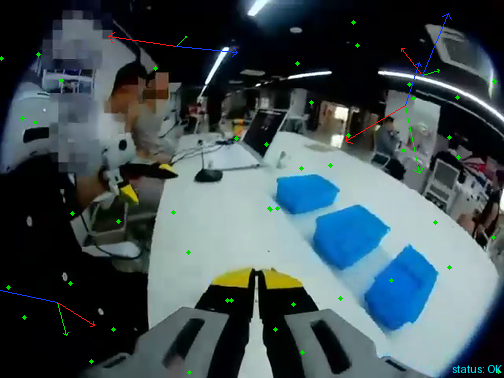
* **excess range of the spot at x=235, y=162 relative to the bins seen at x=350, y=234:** 42.7 cm.
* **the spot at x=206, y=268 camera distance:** 26.7 cm.
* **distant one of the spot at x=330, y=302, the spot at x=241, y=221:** The spot at x=241, y=221.
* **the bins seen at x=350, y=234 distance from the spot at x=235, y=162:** 56.0 cm.
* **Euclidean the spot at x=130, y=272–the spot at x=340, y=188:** 76.7 cm.
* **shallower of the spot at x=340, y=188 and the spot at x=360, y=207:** The spot at x=360, y=207.
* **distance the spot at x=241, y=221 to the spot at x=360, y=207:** 31.0 cm.
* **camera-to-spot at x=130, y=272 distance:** 33.4 cm.
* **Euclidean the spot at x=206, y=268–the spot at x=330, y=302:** 22.6 cm.
